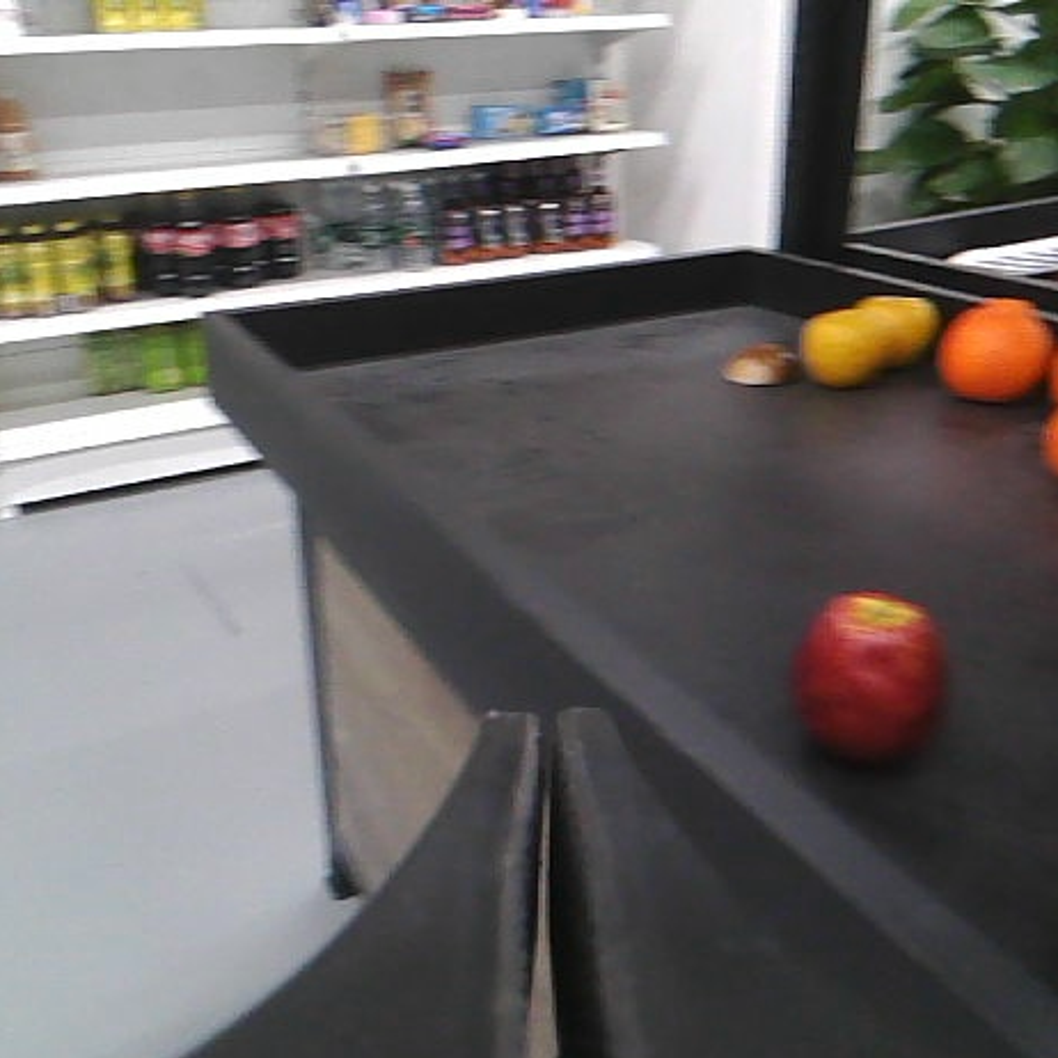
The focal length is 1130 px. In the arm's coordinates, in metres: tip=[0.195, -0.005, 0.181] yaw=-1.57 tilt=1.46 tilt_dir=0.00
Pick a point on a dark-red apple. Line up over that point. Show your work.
Dark-red apple: at (869, 676)
Spot straight below the gripper: below the image
Error right in the image ~ 0.156 m
Error up in the image ~ 0.339 m
Image right, in the arm's axes = (cos(yaw), sin(yaw)) = (cos(-1.57), sin(-1.57)) = (0.001, -1.000)
Image up, in the arm's axes = (-sin(yaw), cos(yaw)) = (1.000, 0.001)
Move = error right * image right + error up * image up = 0.156 * (0.001, -1.000) + 0.339 * (1.000, 0.001) = (0.339, -0.156) m
Goal = tip + move = (0.195, -0.005) + (0.339, -0.156) = (0.534, -0.161) m
Distance to move = sqrt(0.339**2 + (-0.156)**2) = 0.373 m
Lined up before moving (within 0.02 m)? 0.373 >= 0.02, so no
